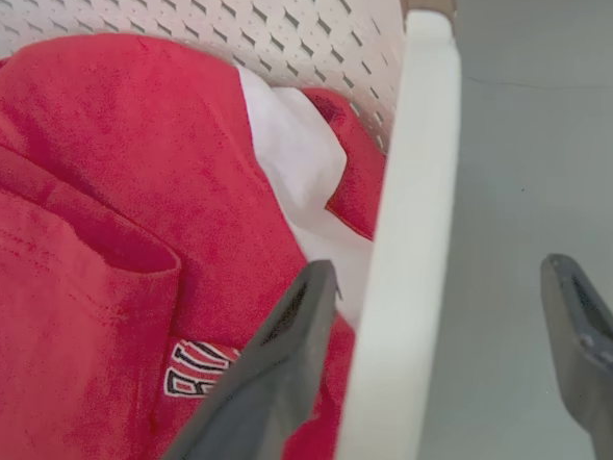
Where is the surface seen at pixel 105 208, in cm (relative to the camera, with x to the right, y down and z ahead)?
(-6.6, -0.8, 19.2)

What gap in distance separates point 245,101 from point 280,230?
46 millimetres

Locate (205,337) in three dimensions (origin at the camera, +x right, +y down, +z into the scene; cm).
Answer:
(-3.1, 3.5, 18.2)

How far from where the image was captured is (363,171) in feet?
0.591

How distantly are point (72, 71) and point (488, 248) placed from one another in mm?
173

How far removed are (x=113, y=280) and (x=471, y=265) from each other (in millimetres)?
134

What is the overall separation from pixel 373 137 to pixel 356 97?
1.6 centimetres

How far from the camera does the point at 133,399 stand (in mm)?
181

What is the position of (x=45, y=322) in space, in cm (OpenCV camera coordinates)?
(-8.3, 2.9, 19.1)

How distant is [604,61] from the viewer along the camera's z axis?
0.204 metres

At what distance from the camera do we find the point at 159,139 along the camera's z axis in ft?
0.627

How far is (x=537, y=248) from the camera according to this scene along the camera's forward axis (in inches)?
8.14

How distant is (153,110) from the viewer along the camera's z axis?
0.631ft

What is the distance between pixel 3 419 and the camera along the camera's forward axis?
0.645 feet

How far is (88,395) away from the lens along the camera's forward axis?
0.607ft

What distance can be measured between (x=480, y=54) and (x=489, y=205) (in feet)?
0.237

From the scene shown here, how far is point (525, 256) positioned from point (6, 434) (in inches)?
7.76

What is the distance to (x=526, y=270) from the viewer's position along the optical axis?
0.207m
